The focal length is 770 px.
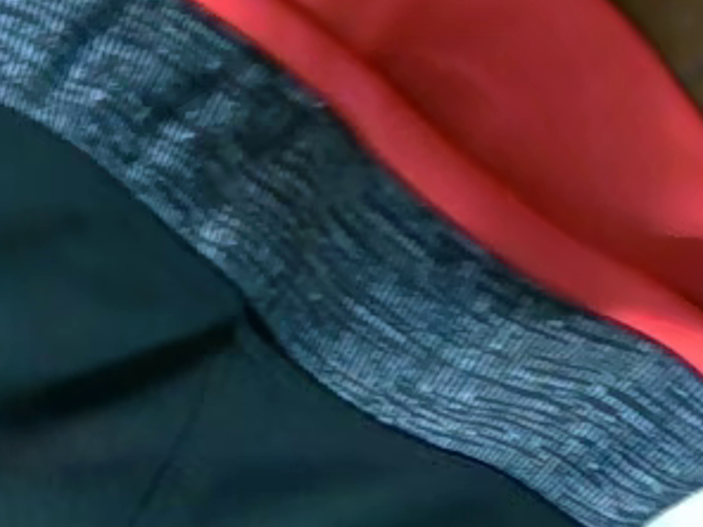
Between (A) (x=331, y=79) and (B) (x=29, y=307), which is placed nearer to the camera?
(A) (x=331, y=79)

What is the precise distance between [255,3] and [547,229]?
57mm

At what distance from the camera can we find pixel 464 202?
119mm

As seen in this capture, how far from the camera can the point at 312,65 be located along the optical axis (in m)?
0.126

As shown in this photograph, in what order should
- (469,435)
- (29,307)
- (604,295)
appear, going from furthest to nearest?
(29,307) → (469,435) → (604,295)

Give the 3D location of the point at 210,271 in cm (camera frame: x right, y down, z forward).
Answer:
(-2.5, 0.2, 14.8)

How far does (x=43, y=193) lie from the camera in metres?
0.158

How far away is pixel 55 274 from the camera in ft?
0.537

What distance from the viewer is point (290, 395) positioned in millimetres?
148

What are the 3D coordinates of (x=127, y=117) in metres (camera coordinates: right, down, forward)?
(-0.037, -0.024, 0.141)

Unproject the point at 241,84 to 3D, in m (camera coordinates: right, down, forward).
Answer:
(-0.017, -0.028, 0.131)

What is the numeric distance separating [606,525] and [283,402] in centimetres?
6.4

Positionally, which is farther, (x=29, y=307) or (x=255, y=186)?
(x=29, y=307)

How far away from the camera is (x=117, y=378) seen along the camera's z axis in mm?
166

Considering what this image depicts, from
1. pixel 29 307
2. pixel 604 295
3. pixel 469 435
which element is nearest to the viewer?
pixel 604 295

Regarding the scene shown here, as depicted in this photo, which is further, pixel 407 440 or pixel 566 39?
pixel 407 440

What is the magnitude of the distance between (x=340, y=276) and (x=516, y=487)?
51 mm

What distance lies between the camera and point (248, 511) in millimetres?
162

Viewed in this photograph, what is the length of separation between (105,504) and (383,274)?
9.4 centimetres

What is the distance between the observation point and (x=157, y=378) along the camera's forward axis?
0.531 ft

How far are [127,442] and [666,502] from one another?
4.35 inches

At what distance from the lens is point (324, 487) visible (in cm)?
15.3

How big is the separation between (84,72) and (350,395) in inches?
2.73
